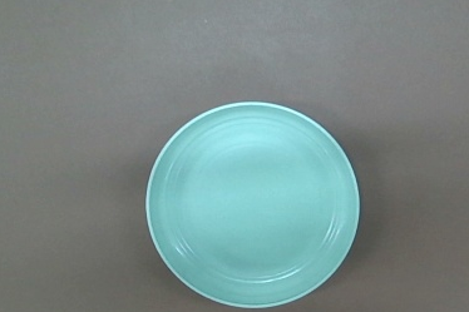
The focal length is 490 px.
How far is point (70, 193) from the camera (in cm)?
46.8
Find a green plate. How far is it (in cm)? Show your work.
Position in the image: (252, 204)
Edges: (147, 205), (359, 205)
Size in pixels = 359 - 147 = 212 px
Actual size: about 19.6 cm
Depth = focal length * actual size / size in pixels = 490 * 19.6 / 212 = 45.3 cm
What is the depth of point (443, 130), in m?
0.462
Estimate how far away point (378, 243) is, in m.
0.489
